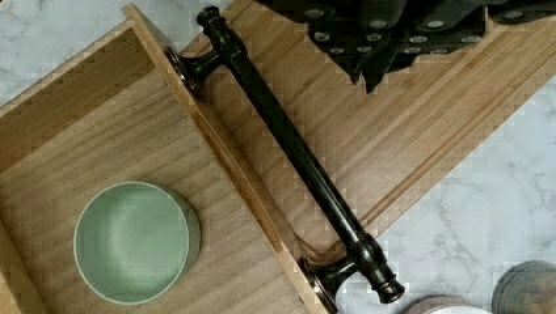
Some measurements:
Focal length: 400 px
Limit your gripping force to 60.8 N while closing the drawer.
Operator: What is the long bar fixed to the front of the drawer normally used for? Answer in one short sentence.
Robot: It is a handle for pulling the drawer open or pushing it shut.
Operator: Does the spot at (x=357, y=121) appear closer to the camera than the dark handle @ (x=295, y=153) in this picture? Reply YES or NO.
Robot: NO
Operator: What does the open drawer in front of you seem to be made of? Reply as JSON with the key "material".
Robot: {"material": "wood"}
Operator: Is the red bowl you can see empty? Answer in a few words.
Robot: The bowl is green, not red; it looks empty.
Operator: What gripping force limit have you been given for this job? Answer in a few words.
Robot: 60.8 N
